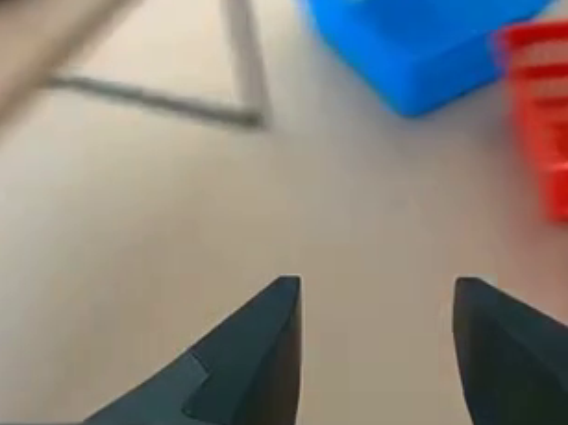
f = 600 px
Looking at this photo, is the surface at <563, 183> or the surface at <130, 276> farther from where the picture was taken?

the surface at <130, 276>

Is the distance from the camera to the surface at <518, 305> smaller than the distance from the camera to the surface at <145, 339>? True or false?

true

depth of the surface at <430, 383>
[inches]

10.7 inches

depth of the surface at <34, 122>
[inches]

17.1 inches

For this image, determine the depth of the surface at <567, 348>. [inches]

2.9 inches

